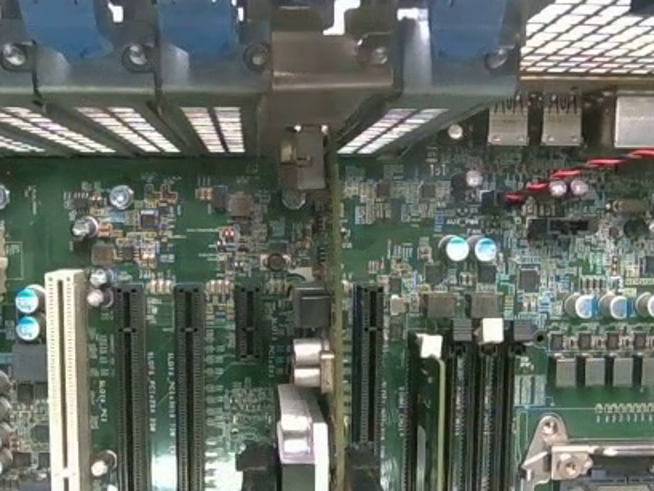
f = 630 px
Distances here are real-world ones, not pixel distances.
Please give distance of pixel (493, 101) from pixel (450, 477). approx. 154 millimeters
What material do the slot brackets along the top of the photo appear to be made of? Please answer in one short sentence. The slot brackets appear to be made of metal.
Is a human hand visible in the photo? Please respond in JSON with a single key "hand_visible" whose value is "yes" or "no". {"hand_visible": "no"}
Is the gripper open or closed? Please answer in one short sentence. It cannot be determined whether the gripper is open or closed, as no gripper fingers are clearly identifiable in the photo.
